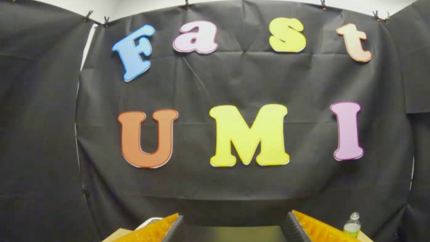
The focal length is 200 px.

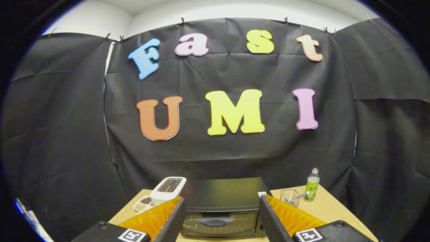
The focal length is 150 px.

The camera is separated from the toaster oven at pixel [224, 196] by 44 cm.
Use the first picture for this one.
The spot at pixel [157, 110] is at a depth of 97 cm.
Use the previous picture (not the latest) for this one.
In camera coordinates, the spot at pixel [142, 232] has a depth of 10 cm.
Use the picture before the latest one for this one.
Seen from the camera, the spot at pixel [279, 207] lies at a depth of 78 cm.
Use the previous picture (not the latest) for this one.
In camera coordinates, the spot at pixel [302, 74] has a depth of 88 cm.
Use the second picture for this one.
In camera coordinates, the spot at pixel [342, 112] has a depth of 80 cm.
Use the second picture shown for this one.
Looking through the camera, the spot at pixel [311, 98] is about 85 cm away.
